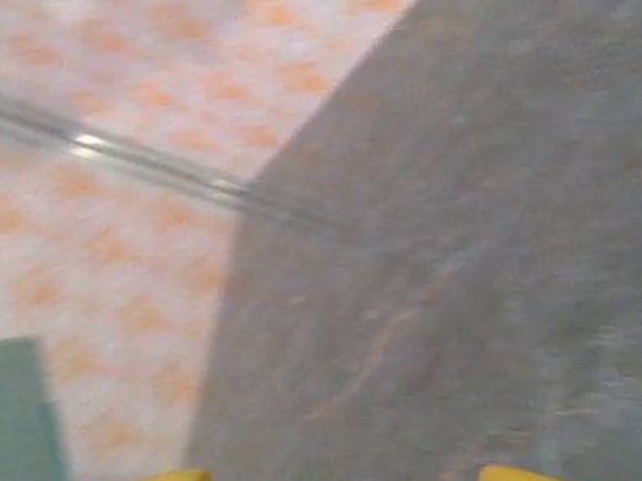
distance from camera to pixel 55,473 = 15.8 centimeters
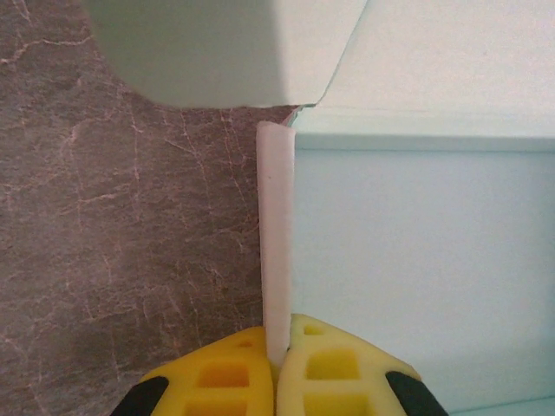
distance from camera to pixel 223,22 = 10.5 centimeters
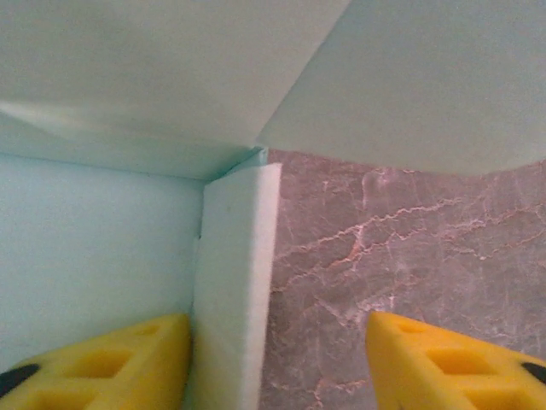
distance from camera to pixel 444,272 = 14.8 centimeters
